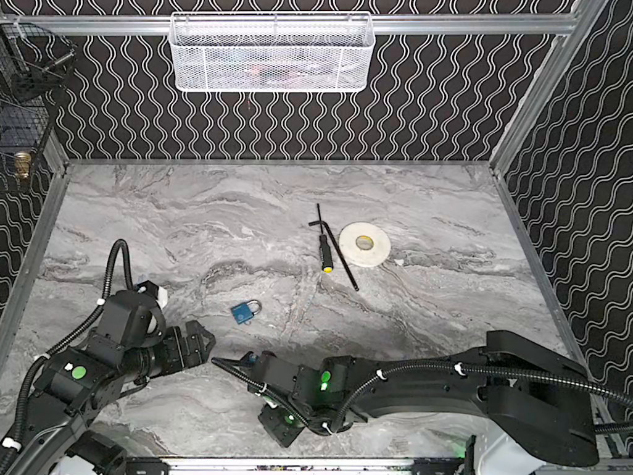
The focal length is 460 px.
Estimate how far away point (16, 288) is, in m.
1.050
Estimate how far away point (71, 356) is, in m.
0.559
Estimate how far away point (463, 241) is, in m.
1.079
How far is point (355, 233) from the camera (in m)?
1.083
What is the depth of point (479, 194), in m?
1.166
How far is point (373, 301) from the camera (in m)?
0.976
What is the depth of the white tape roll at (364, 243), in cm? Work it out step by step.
Opposite edges: (345, 225), (382, 261)
Real span ~ 11.9 cm
Span in the image = sqrt((382 - 345)**2 + (261 - 225)**2) = 52 px
Depth = focal length * real span / span in the image = 460 * 11.9 / 52 = 105.3 cm
